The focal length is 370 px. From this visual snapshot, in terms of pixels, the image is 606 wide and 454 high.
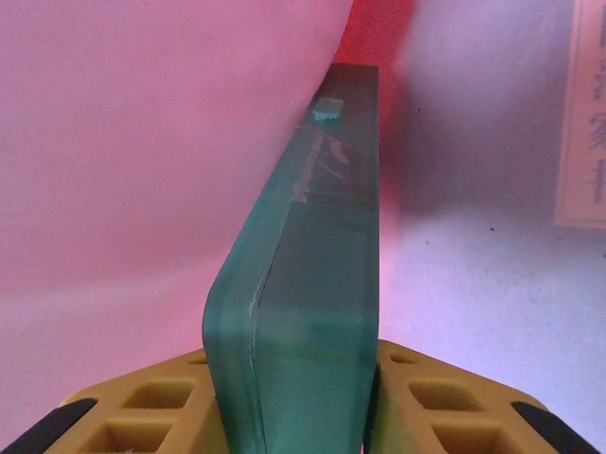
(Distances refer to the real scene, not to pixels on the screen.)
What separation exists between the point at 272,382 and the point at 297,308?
0.047 ft

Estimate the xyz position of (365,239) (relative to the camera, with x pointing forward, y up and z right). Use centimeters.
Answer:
(7.2, -0.3, 1.2)

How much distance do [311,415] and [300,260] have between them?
28mm

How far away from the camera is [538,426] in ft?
0.186

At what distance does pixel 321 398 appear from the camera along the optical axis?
6.4cm

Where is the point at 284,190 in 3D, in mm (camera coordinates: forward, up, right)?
(89, 8, -5)

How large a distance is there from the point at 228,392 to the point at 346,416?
0.85 inches

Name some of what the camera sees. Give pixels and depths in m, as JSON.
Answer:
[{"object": "teal book", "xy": [312, 284], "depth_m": 0.063}]

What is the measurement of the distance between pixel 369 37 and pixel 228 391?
190mm

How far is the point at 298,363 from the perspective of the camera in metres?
0.060

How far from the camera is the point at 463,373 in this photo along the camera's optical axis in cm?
7.3

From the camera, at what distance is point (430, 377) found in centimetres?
7.2

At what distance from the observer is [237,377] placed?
6.2 centimetres

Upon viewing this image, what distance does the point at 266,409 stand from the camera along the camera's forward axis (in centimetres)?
6.6

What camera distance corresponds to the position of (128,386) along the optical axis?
6.8cm
